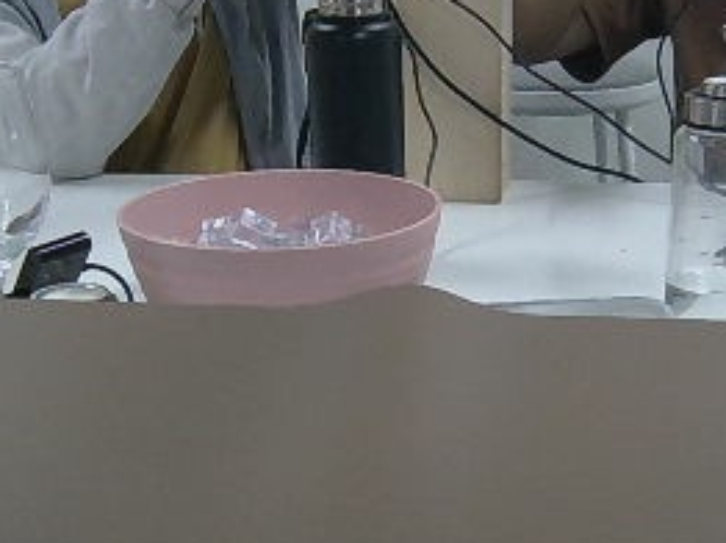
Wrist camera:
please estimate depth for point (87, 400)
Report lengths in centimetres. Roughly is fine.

50

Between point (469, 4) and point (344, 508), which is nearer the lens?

point (344, 508)

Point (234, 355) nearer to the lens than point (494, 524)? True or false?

false

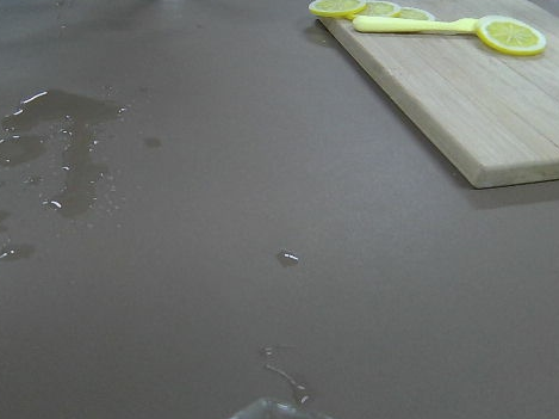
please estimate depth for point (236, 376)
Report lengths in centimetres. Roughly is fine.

24

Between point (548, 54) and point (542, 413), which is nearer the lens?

point (542, 413)

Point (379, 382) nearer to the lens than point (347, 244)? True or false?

true

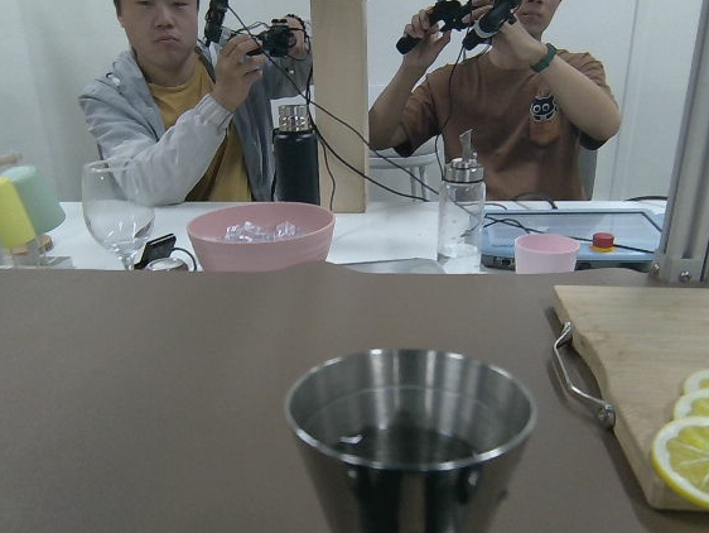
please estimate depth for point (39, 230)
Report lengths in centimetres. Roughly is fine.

83

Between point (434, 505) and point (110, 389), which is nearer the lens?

point (434, 505)

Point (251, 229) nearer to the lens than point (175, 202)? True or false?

true

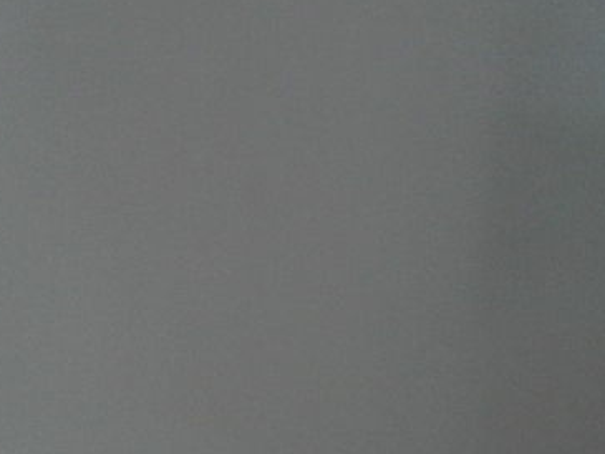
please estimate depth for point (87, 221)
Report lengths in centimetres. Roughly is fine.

35

